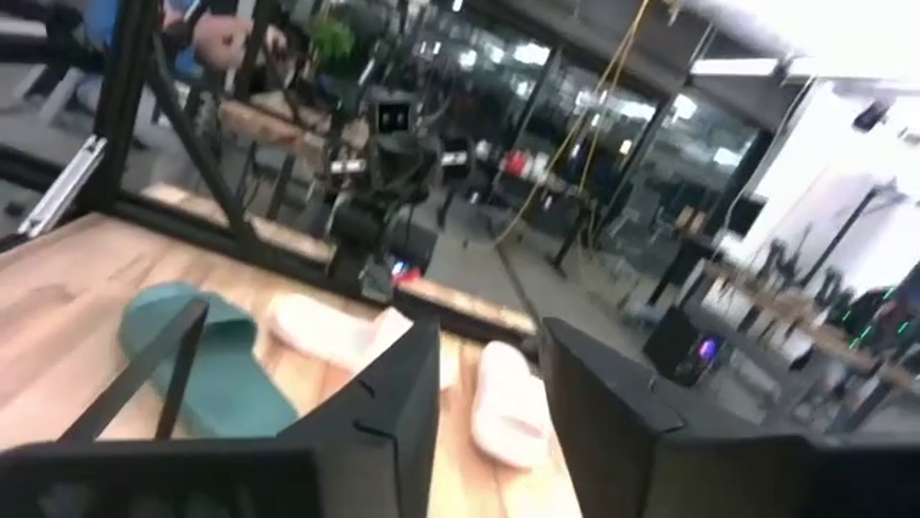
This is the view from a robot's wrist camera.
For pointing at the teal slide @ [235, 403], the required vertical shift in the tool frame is down.
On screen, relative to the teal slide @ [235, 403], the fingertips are higher.
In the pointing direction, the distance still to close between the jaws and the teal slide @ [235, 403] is 26.0 centimetres.
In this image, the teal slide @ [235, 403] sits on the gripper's left.
